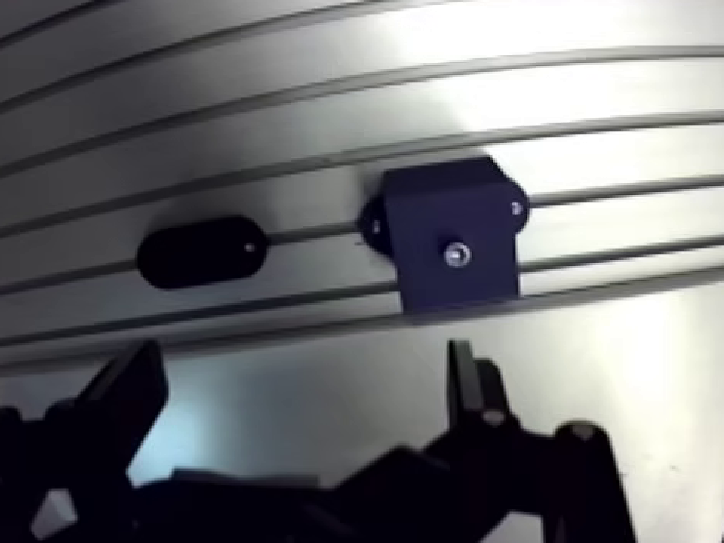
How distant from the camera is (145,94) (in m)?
0.388

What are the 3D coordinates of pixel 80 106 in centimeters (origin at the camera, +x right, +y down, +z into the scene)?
(-21.2, -12.3, 39.3)

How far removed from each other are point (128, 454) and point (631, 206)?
378 millimetres

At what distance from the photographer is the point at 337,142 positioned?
396 mm

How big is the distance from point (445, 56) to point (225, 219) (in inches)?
7.54

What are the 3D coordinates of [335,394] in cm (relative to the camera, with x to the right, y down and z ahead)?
(-2.2, 9.9, 47.1)

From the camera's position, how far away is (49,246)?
0.439m

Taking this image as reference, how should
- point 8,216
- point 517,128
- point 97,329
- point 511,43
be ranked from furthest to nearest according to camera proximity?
1. point 97,329
2. point 8,216
3. point 517,128
4. point 511,43

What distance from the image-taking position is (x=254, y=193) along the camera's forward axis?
41.5cm

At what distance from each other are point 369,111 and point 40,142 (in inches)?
10.16

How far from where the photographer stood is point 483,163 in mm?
374

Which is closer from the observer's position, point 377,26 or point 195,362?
point 377,26

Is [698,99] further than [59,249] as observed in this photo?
No

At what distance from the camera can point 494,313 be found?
436mm

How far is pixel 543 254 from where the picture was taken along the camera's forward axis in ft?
1.377

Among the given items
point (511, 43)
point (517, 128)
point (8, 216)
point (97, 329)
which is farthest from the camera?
point (97, 329)

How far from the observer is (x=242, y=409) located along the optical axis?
48.2 cm

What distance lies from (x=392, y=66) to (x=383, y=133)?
4.6 centimetres

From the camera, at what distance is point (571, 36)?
356 millimetres

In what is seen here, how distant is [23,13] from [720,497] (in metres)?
0.773

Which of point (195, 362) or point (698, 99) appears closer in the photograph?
point (698, 99)

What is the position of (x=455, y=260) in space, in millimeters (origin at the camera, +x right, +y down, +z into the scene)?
(55, -6, 347)

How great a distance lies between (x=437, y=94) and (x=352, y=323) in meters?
0.183
